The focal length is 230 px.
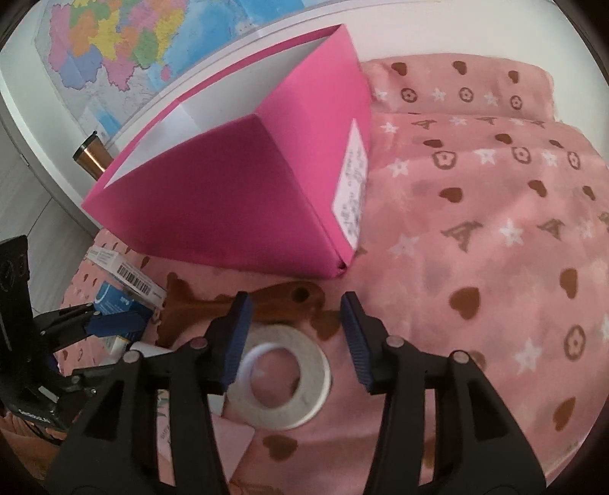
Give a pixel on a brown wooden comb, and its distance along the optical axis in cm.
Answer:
[282,299], 12.7 cm

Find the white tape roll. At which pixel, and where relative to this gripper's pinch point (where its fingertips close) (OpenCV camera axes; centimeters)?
(282, 375), offset (-0.8, 3.8, -1.8)

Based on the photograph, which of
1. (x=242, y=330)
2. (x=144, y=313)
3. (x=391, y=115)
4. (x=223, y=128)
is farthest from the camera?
(x=391, y=115)

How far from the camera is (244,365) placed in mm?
116

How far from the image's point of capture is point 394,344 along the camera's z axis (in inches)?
2.85

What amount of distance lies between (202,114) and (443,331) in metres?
0.411

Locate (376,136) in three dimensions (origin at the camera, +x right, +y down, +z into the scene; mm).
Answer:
(79, -100, 205)

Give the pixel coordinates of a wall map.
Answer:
(114, 42)

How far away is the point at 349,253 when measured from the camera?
0.417 feet

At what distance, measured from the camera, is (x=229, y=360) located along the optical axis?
73 mm

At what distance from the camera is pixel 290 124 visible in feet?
0.230

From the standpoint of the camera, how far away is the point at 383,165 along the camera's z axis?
6.81 inches

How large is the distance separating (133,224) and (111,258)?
36 millimetres

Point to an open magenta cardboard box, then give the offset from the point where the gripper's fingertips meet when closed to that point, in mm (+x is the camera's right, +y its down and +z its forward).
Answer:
[236, 190], offset (-24, -55, -40)

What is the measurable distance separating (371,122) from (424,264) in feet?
0.555

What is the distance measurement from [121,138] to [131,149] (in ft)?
1.198

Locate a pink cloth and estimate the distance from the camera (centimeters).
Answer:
(476, 244), 10.6 centimeters

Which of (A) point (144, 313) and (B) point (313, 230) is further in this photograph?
(A) point (144, 313)

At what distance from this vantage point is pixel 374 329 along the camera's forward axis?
0.274ft

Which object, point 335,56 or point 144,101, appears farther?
point 144,101

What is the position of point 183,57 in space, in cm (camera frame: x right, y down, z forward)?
(-18.8, -30.4, 26.9)

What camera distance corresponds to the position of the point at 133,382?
0.163ft
